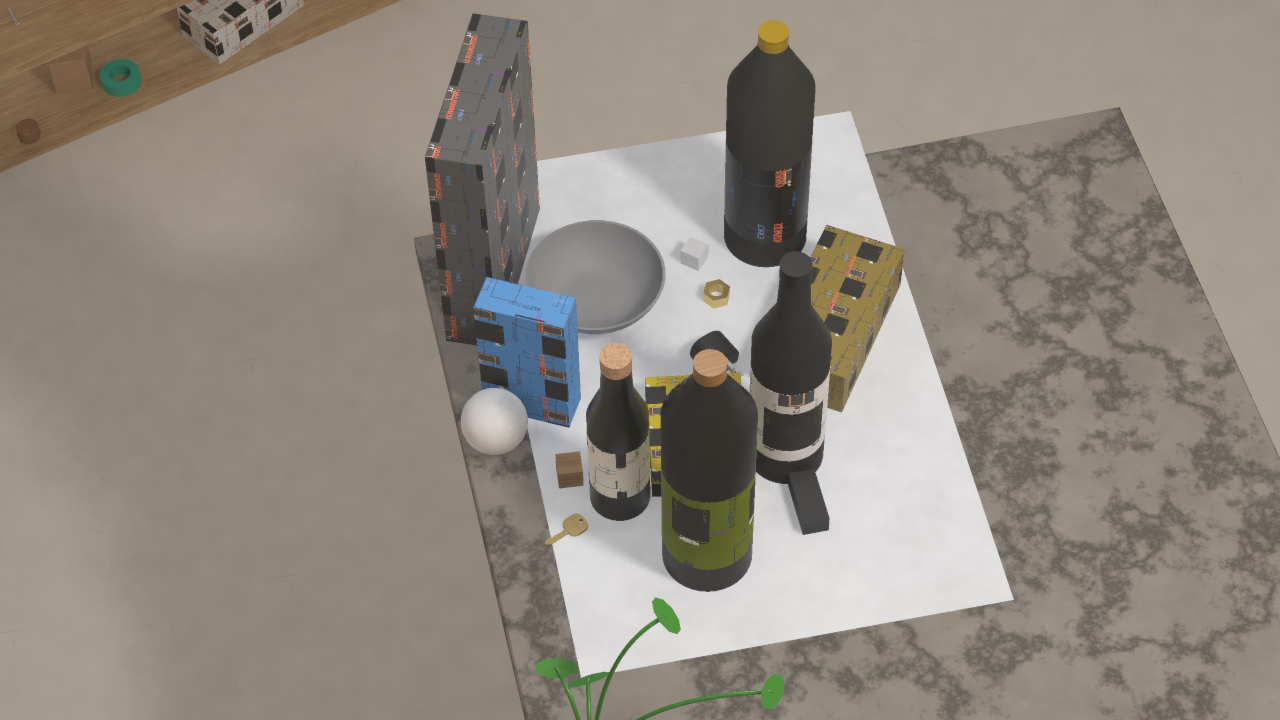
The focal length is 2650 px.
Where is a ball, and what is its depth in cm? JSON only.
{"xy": [494, 421], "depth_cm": 260.4}
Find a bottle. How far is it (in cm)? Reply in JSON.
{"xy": [708, 477], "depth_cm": 239.7}
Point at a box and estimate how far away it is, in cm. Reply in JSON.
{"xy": [483, 169], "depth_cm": 250.9}
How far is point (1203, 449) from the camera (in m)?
2.648
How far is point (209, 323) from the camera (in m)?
3.681
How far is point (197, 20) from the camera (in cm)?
392.3
